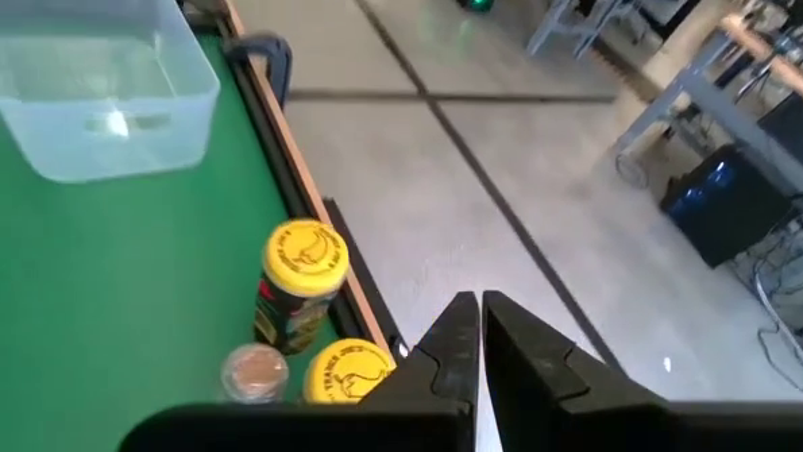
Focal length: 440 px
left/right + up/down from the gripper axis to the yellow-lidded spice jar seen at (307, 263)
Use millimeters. left by 82; down by 46
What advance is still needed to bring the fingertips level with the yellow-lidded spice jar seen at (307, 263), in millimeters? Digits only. 139
